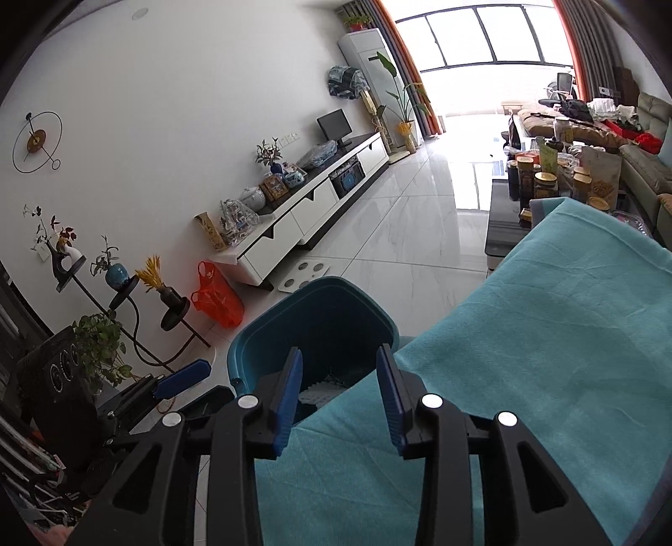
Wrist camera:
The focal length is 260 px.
Q: Which one is more distant from the lens: the point at (340, 500) or the point at (210, 312)?
A: The point at (210, 312) is deeper.
Q: If you measured straight from the point at (434, 112) to the point at (210, 312) with a ruler, what would you get?
A: It comes to 3.38m.
Q: I want to know how far the point at (204, 95) is from the point at (219, 197).
A: ~0.82m
Q: What's the straight distance from the point at (206, 249) over to the point at (214, 205)?
A: It comes to 0.30m.
Q: How far does the camera sit from the point at (434, 112)?
A: 2.59m.
Q: Compute the depth of the point at (206, 249) in camera coordinates.
A: 1.54m or so.
Q: Can you tell how far the point at (204, 95) is from the camera?
A: Somewhere near 1.25m.
